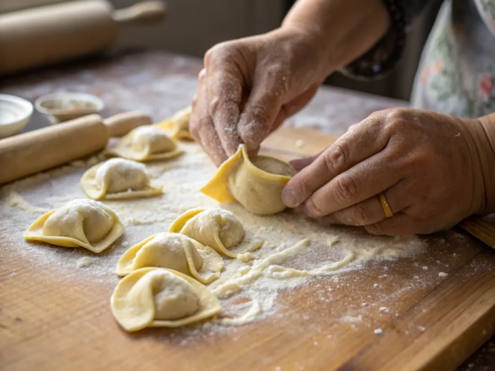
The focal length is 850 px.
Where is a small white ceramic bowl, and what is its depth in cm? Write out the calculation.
Pixel: (68, 105)
Edge pixels: (36, 107), (104, 104)
Size in pixels = √((104 − 36)² + (107 − 104)²) = 68 px
Real size ≈ 7.8 cm
Distance from the camera = focal length × real size ÷ size in pixels = 850 × 7.8 ÷ 68 = 97.5 cm
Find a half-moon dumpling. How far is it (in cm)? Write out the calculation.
Pixel: (161, 300)
Edge pixels: (110, 299), (219, 302)
Size in pixels = √((219 − 110)² + (302 − 299)²) = 109 px
Real size ≈ 7.9 cm
Distance from the camera = focal length × real size ÷ size in pixels = 850 × 7.9 ÷ 109 = 61.6 cm
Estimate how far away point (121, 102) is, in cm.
102.9
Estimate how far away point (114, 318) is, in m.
0.611
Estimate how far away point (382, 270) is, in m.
0.678
